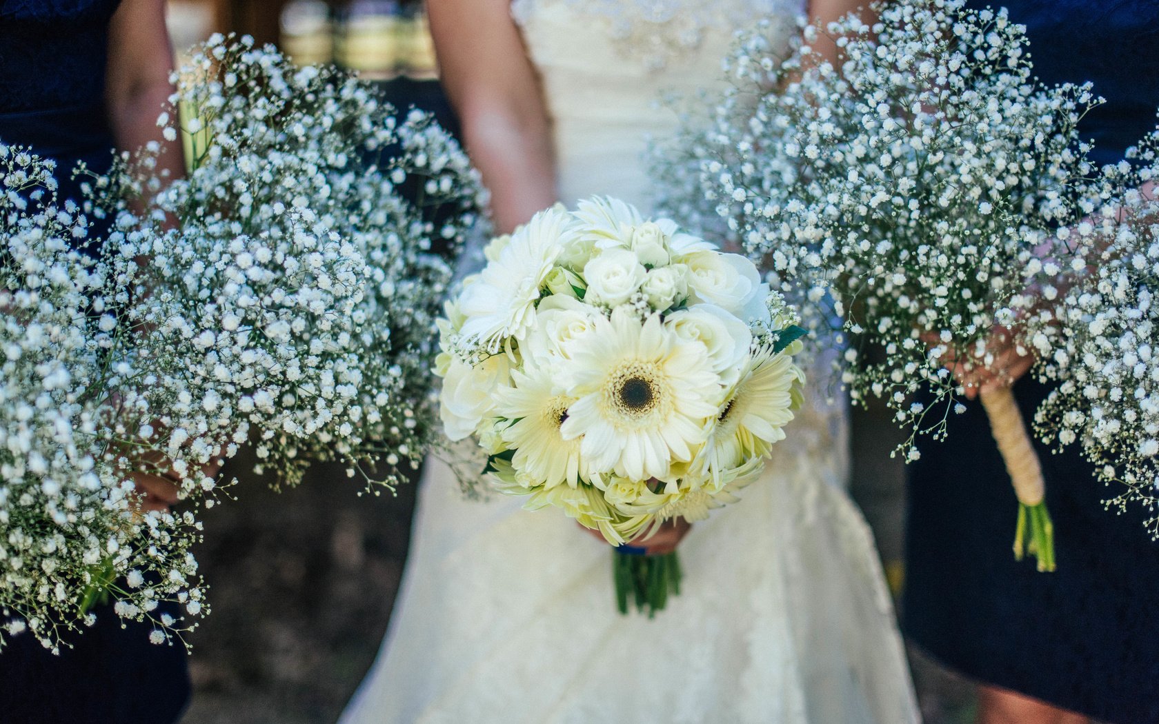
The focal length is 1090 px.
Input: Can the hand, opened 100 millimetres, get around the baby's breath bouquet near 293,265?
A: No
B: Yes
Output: A
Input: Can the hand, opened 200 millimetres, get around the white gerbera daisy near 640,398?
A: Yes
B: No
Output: A
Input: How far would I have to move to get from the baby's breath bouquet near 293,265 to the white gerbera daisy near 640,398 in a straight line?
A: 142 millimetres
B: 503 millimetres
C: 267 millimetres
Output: C
